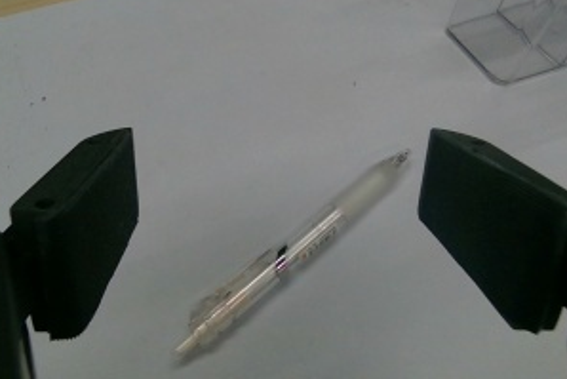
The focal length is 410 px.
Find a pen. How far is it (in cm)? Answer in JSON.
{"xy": [221, 307], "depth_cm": 17.5}
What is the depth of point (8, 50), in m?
0.297
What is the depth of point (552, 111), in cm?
23.4
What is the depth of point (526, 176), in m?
0.078
